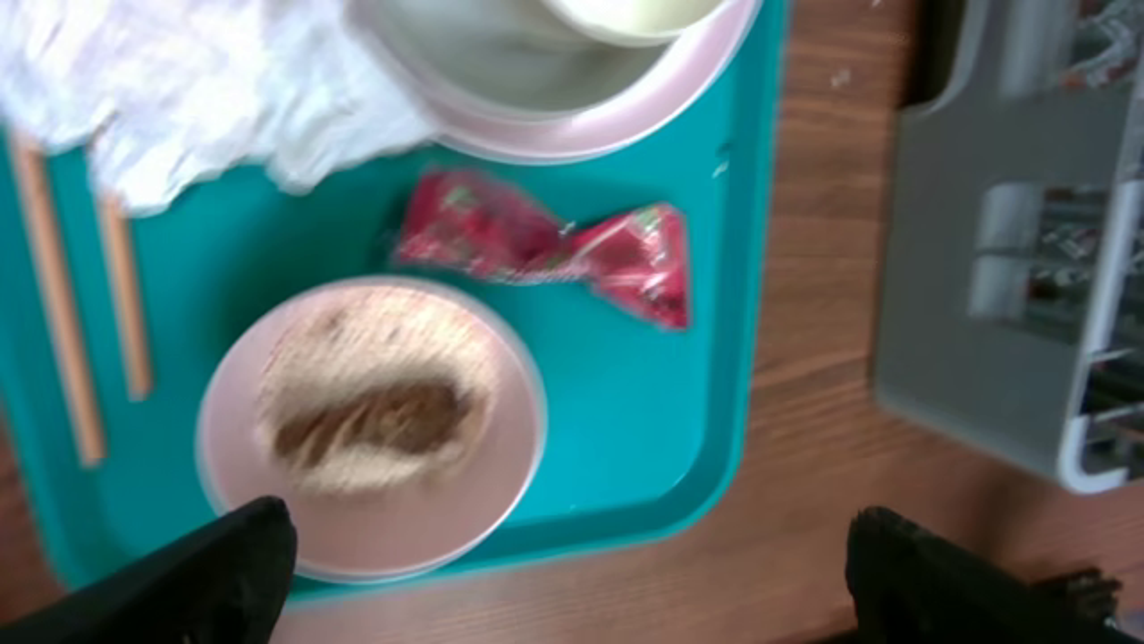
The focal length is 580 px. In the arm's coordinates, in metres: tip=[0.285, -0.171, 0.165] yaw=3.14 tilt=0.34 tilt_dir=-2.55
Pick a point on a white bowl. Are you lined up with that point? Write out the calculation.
White bowl: at (621, 27)
Going straight down, the gripper lands at: (463, 306)
Offset right in the image ≈ 0.038 m
Offset up in the image ≈ 0.093 m
Image right, in the arm's axes = (cos(yaw), sin(yaw)) = (cos(3.14), sin(3.14)) = (-1.000, 0.002)
Image up, in the arm's axes = (-sin(yaw), cos(yaw)) = (-0.002, -1.000)
Move = offset right * image right + offset up * image up = 0.038 * (-1.000, 0.002) + 0.093 * (-0.002, -1.000) = (-0.038, -0.093) m
Goal = tip + move = (0.285, -0.171) + (-0.038, -0.093) = (0.247, -0.264) m
Length of the move = sqrt((-0.038)^2 + (-0.093)^2) = 0.100 m
Lined up (within 0.02 m)? 0.100 >= 0.02, so no
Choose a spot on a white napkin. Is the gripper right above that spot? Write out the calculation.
White napkin: at (204, 83)
Going straight down, the gripper lands at: (463, 306)
Offset right in the image ≈ -0.078 m
Offset up in the image ≈ 0.081 m
Image right, in the arm's axes = (cos(yaw), sin(yaw)) = (cos(3.14), sin(3.14)) = (-1.000, 0.002)
Image up, in the arm's axes = (-sin(yaw), cos(yaw)) = (-0.002, -1.000)
Move = offset right * image right + offset up * image up = -0.078 * (-1.000, 0.002) + 0.081 * (-0.002, -1.000) = (0.078, -0.081) m
Goal = tip + move = (0.285, -0.171) + (0.078, -0.081) = (0.363, -0.252) m
Length of the move = sqrt(0.078^2 + (-0.081)^2) = 0.112 m
Lined up (within 0.02 m)? 0.112 >= 0.02, so no
